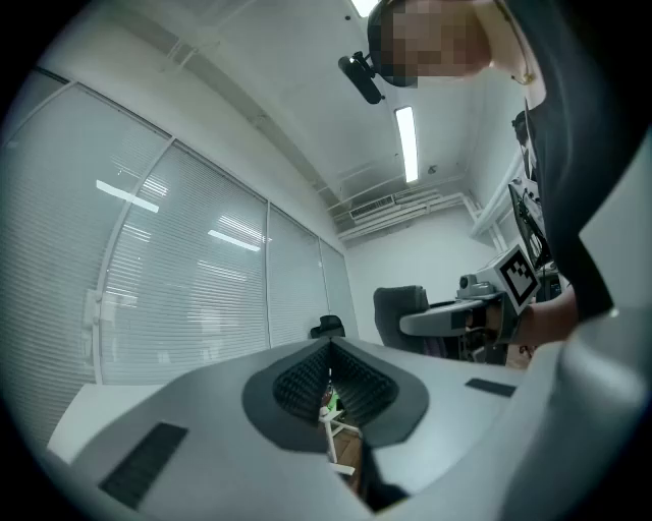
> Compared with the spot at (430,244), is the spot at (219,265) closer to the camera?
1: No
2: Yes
2: Yes
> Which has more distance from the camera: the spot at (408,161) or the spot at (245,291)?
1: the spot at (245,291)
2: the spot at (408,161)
2: the spot at (408,161)
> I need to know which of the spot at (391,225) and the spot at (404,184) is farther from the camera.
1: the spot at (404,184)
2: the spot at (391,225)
2: the spot at (391,225)
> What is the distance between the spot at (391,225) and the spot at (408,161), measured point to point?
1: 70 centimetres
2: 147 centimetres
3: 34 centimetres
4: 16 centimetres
2: 147 centimetres
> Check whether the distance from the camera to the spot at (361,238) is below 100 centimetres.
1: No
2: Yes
1: No
